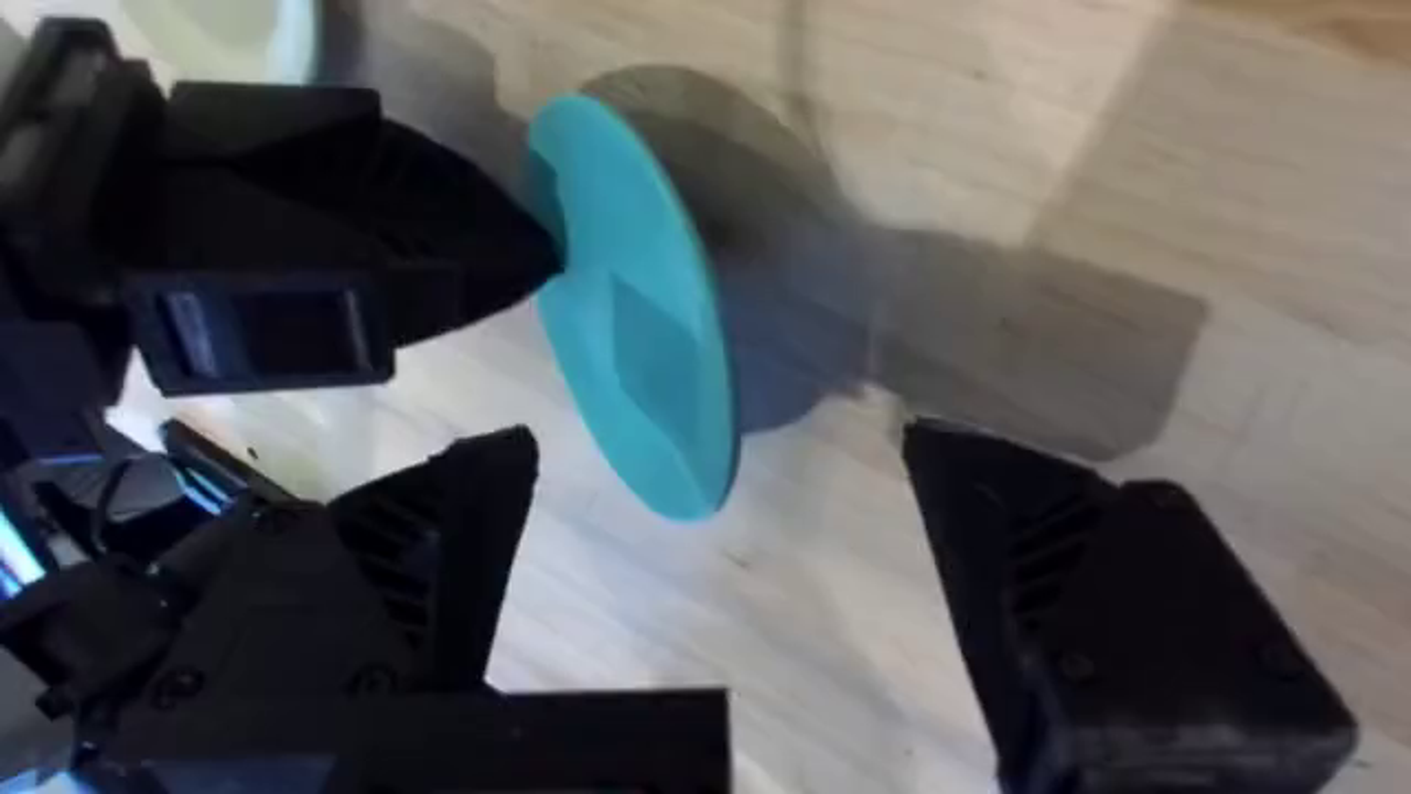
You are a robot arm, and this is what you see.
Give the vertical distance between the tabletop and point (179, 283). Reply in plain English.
Measured up from the tabletop, point (179, 283) is at 9.9 cm.
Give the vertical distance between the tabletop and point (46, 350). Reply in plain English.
Relative to the tabletop, the height of point (46, 350) is 12.3 cm.
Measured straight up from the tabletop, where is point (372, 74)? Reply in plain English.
Relative to the tabletop, the height of point (372, 74) is 0.0 cm.
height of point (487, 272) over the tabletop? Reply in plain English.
Relative to the tabletop, the height of point (487, 272) is 3.7 cm.
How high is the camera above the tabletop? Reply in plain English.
The camera is 17.3 cm above the tabletop.
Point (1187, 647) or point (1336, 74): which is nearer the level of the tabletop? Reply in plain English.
The one that's lower is point (1336, 74).
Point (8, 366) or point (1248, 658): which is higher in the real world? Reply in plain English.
The one that's higher is point (8, 366).
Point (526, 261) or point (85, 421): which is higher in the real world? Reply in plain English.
Of point (526, 261) and point (85, 421), point (85, 421) is higher.
